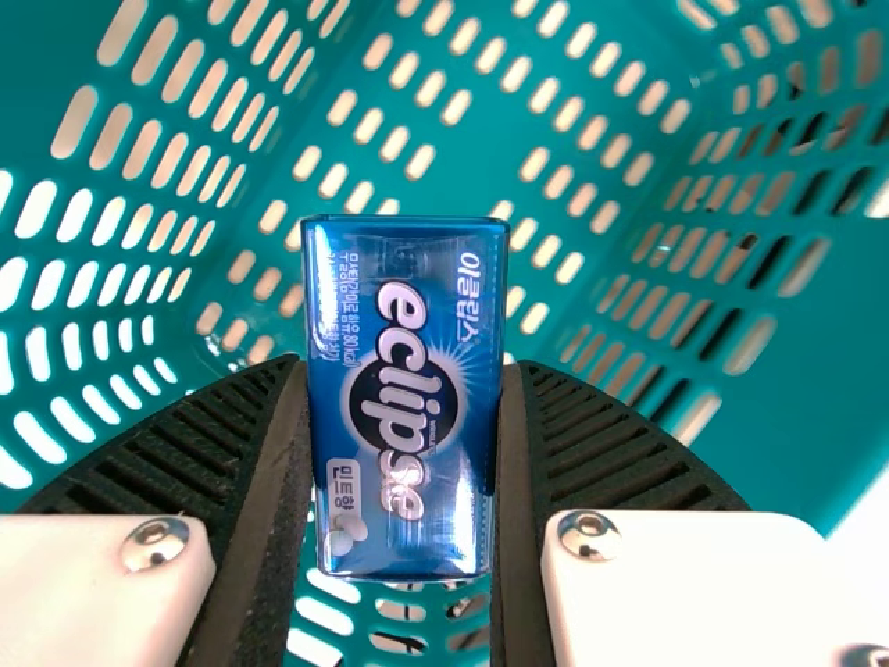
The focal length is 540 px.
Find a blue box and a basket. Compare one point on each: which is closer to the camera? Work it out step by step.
Blue box: pixel (406, 292), depth ≈ 10.4 cm
Basket: pixel (677, 156), depth ≈ 32.5 cm
Compare the depths: 10.4 < 32.5
Closer to the camera: blue box
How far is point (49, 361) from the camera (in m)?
0.223
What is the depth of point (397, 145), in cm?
31.7
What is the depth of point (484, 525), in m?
0.115
